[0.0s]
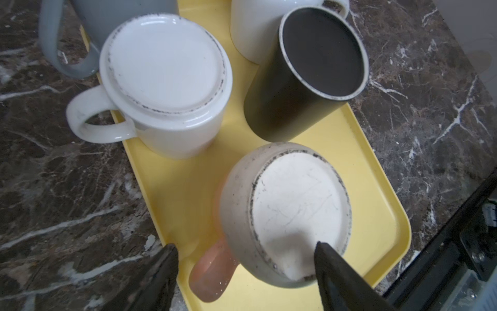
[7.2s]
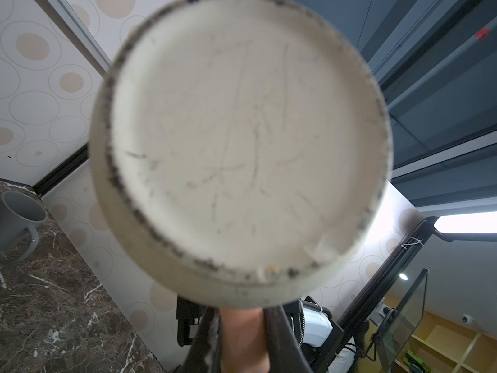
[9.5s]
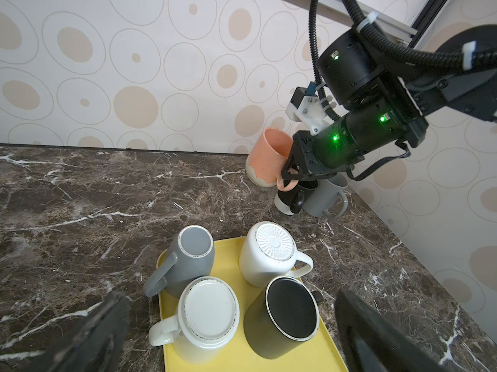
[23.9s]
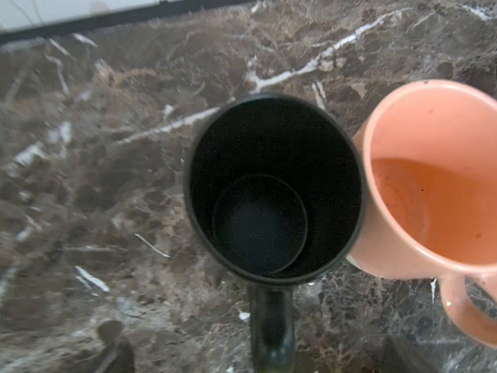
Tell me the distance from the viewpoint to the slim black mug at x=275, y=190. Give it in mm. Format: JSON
{"value_mm": 223}
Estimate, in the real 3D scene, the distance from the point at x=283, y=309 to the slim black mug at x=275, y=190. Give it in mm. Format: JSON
{"value_mm": 103}
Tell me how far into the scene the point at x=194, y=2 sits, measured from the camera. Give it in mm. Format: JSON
{"value_mm": 290}
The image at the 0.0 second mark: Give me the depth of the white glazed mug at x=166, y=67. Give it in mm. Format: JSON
{"value_mm": 110}
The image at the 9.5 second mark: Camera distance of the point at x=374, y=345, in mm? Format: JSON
{"value_mm": 73}
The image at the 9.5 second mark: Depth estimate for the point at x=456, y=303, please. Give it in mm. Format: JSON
{"value_mm": 553}
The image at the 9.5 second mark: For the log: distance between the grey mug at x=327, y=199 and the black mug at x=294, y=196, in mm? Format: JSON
{"value_mm": 103}
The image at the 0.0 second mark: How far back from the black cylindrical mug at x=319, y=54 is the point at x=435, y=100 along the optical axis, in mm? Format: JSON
{"value_mm": 195}
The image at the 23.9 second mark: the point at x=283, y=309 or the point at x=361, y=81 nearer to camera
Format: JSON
{"value": "point at x=283, y=309"}
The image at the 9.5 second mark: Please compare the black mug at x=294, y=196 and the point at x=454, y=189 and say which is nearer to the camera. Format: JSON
{"value": "black mug at x=294, y=196"}
